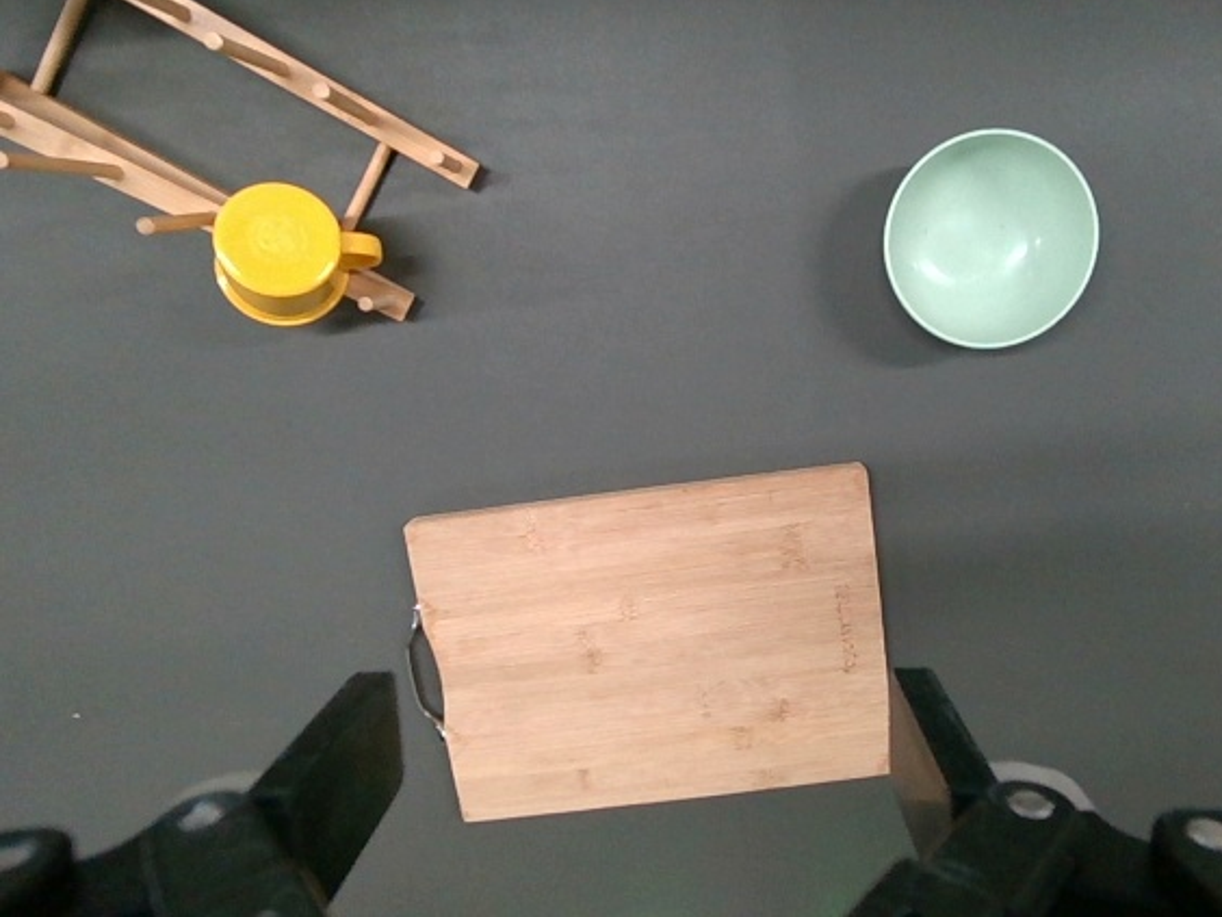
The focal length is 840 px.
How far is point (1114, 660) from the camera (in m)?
0.627
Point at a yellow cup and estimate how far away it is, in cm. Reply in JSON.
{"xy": [287, 256], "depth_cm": 47.6}
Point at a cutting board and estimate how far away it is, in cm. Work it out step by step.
Position in the image: (661, 644)
Endpoints: (441, 670), (880, 617)
Size in the image = √((880 - 441)² + (670 - 617)²) = 442 px
Actual size ≈ 32.3 cm
Depth = focal length · actual size / size in the image = 840 · 32.3 / 442 = 61.4 cm
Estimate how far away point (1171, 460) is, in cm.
60.2
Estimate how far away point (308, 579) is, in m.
0.618
